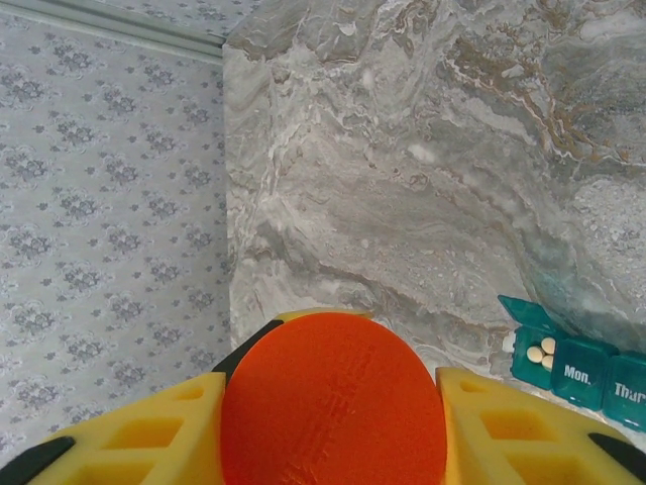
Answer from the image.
Measure the straight-line distance from the spot at (540, 441) to the spot at (201, 362).
1: 364 cm 2: 167 cm 3: 77 cm
Answer:
3
Has the spot at (540, 441) got more than 14 cm of space between it and the camera?
1: No 2: Yes
Answer:
1
Would the spot at (80, 202) be farther from the viewpoint than the spot at (149, 469)?
1: Yes 2: No
Answer:
1
